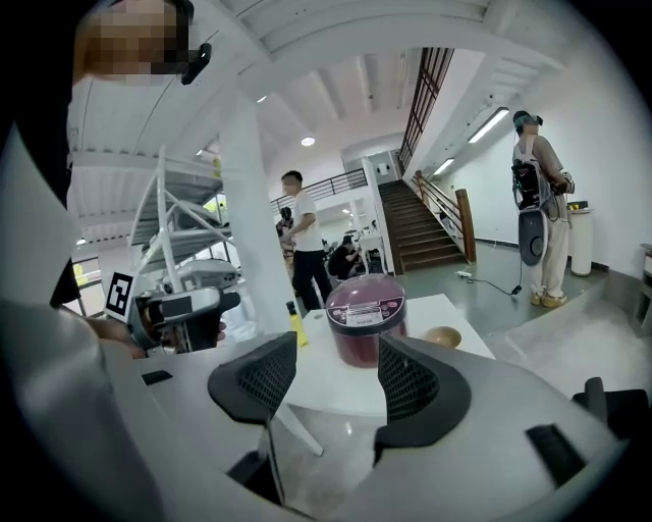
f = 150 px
What is the distance between the camera and the point at (337, 232) (metres)? Digits only.
7.66
Estimate how far from the lens the point at (368, 127) is. (Unit: metres) Digits only.
5.52
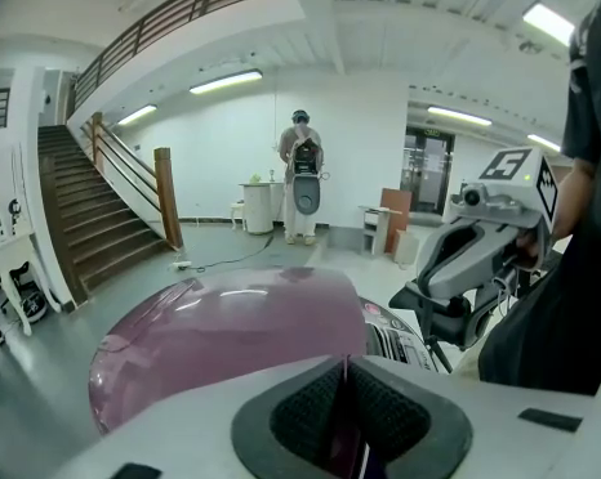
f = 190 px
What is the distance between the camera and the point at (197, 169) (metres)? Digits only.
3.49
Estimate how far from the lens the point at (354, 250) is. (Unit: metres) Digits only.
2.91
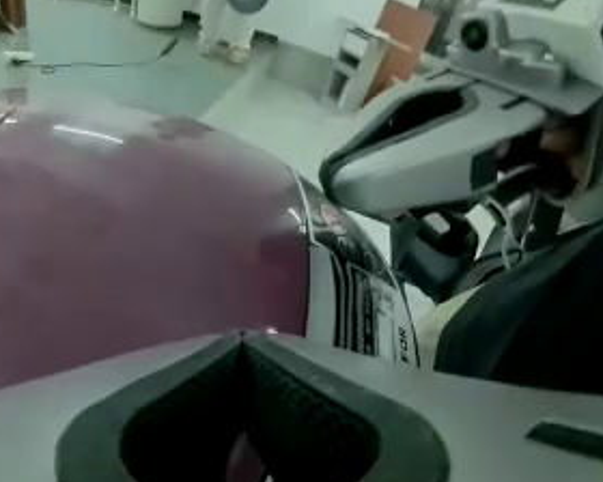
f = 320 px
What is the distance between the camera and the point at (489, 160) (metres)? Digits only.
0.14
Estimate how far from the lens the point at (433, 41) is. (Unit: metres) Digits only.
4.59
